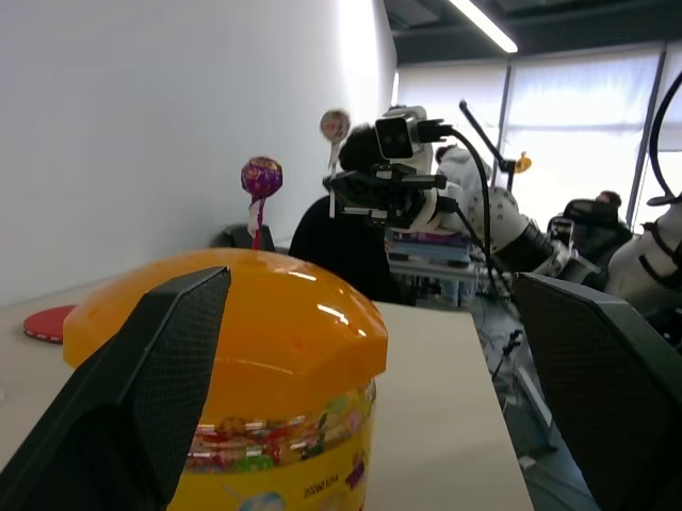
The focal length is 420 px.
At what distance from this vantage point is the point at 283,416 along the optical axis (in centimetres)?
15.3

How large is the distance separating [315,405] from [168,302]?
0.335 ft

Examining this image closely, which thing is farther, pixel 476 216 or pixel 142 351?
pixel 476 216

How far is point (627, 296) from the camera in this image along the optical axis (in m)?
0.393

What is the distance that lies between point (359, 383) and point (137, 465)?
12.7 cm

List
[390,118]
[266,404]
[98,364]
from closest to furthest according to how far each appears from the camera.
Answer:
[98,364], [266,404], [390,118]

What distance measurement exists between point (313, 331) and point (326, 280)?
4.4 centimetres

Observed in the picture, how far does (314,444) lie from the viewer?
0.539ft

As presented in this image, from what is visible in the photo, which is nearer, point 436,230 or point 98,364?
point 98,364

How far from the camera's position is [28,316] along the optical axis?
65.2 cm

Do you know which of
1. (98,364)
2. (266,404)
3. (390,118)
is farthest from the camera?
(390,118)

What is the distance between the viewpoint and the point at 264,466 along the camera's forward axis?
15.4 cm

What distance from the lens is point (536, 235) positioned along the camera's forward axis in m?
0.434

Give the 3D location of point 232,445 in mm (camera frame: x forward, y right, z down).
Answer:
(149, -37, 67)

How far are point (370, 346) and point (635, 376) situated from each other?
0.416ft

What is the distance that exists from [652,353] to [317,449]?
5.17 inches

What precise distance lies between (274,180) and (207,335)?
0.606 ft

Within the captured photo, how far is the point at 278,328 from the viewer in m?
0.157

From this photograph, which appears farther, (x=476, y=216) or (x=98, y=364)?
(x=476, y=216)

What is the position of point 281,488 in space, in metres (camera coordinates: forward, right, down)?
(0.159, -0.020, 0.088)

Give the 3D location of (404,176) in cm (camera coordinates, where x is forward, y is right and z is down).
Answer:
(37.0, 6.0, -7.2)

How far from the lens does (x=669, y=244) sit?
0.361 m

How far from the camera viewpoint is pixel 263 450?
15.3 cm
